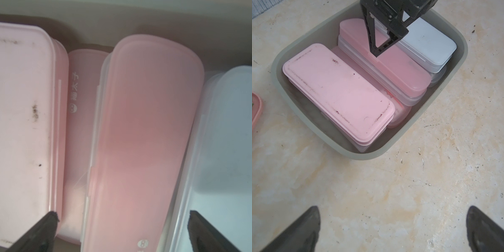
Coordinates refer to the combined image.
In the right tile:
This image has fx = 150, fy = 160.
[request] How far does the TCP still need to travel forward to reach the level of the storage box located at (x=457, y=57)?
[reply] 291mm.
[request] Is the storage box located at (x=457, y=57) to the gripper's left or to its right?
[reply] My answer: right.
